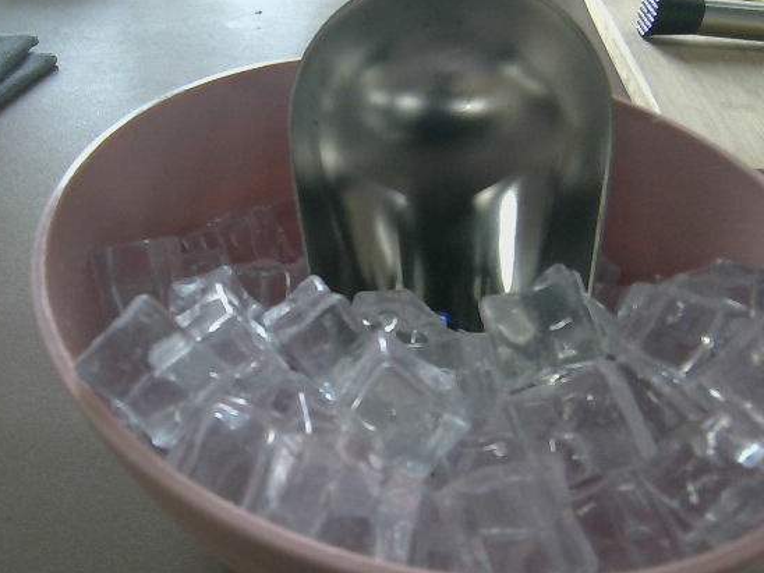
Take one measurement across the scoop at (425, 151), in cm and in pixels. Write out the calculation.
True size ≈ 9.9 cm
Endpoints: (292, 151), (609, 151)
Size in pixels = 609 - 292 = 317 px
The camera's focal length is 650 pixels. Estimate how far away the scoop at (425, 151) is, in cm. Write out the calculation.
Depth = focal length * true size / size in pixels = 650 * 9.9 / 317 = 20.3 cm
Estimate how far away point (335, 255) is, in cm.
21.5
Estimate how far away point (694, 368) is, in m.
0.149
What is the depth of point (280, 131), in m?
0.243
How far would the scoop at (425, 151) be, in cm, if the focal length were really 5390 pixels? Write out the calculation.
Depth = focal length * true size / size in pixels = 5390 * 9.9 / 317 = 168.3 cm
